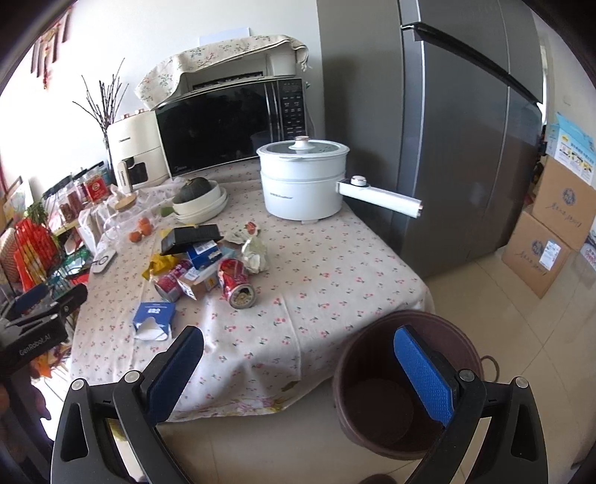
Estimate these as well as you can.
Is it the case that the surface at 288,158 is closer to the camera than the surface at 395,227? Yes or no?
yes
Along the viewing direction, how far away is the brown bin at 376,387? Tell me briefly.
The camera is 48.4 centimeters from the brown bin at 376,387.
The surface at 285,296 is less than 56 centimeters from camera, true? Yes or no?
yes
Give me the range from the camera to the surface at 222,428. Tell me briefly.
45.7 centimeters from the camera.
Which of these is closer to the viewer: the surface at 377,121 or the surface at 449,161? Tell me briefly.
Should be the surface at 449,161.
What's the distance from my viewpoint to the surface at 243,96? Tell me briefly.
It's roughly 51.0 centimeters from the lens.
